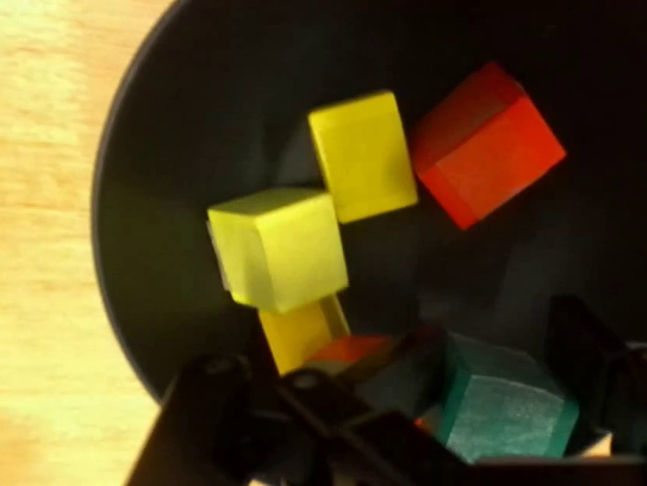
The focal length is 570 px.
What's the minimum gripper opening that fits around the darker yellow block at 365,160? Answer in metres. about 0.029 metres
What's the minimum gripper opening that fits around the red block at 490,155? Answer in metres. about 0.042 metres
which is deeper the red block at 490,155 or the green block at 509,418 the red block
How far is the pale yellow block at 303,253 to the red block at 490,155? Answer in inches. about 2.7 inches
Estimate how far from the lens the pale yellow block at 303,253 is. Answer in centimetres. about 18.1 centimetres
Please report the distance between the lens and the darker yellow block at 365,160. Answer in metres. about 0.189 metres
